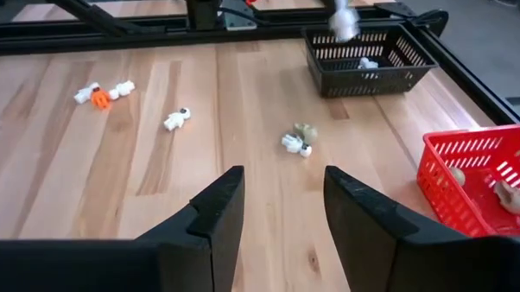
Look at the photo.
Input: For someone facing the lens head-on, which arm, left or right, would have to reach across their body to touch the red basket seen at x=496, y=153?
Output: Right
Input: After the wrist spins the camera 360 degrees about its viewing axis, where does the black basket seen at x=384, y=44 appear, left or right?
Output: Right
